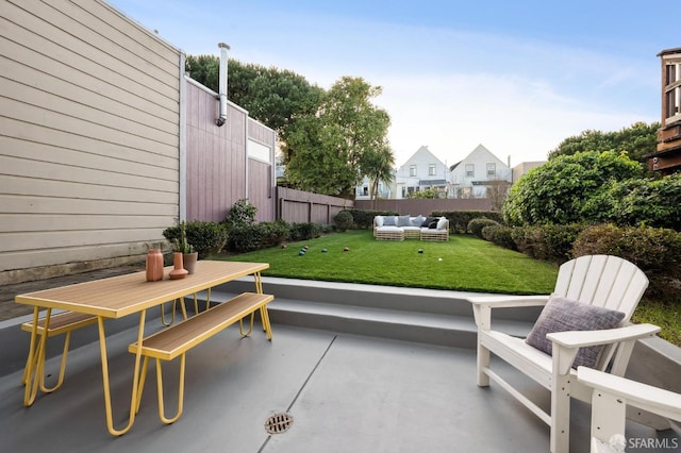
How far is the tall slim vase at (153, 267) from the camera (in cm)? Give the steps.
Edge pixels: (154, 248), (154, 281)
Actual size ≈ 24.3 cm
Apparent size = 281 − 248 = 33 px
Focal length ≈ 270 px
Distance from the camera = focal length × actual size / apparent size = 270 × 24.3 / 33 = 198.8 cm
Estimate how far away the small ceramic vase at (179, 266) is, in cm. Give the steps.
Edge pixels: (178, 251), (178, 279)
Actual size ≈ 20.7 cm
Apparent size = 279 − 251 = 28 px
Distance from the camera = focal length × actual size / apparent size = 270 × 20.7 / 28 = 199.6 cm
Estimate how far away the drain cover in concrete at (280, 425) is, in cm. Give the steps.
Edge pixels: (264, 422), (293, 422)
Actual size ≈ 16.7 cm
Apparent size = 293 − 264 = 29 px
Distance from the camera = focal length × actual size / apparent size = 270 × 16.7 / 29 = 155.5 cm
